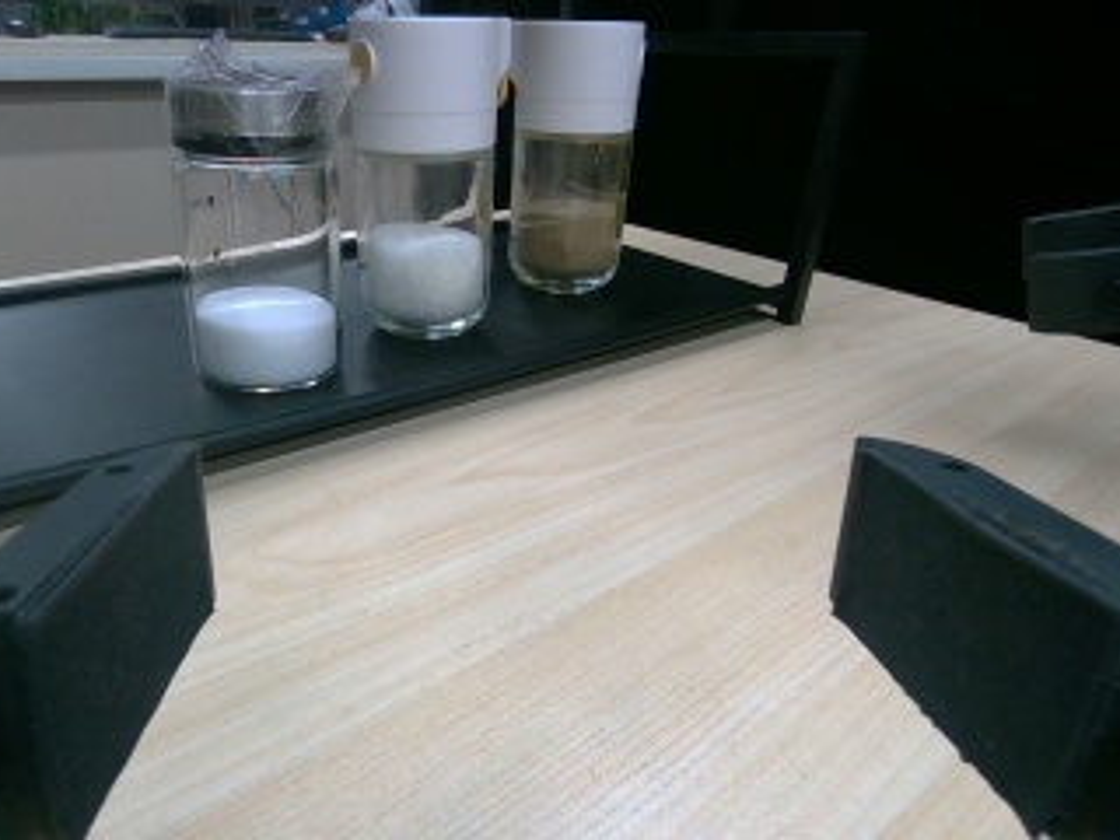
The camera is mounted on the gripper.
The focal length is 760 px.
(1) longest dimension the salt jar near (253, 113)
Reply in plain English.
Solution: 4.4 inches or so.
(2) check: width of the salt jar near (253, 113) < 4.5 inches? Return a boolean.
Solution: true
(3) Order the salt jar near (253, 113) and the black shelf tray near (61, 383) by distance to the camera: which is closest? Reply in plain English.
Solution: The salt jar is nearer the lens.
